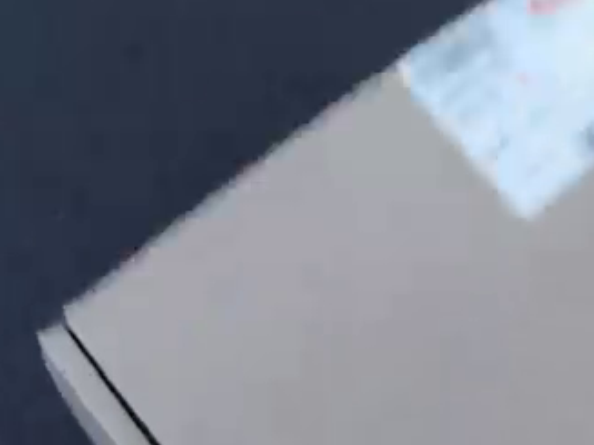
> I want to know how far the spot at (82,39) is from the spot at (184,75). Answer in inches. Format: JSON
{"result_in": 1.5}
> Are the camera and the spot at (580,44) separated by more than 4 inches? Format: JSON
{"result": true}
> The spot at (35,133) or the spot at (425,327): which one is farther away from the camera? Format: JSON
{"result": "spot at (35,133)"}
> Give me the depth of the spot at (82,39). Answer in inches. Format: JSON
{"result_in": 12.7}
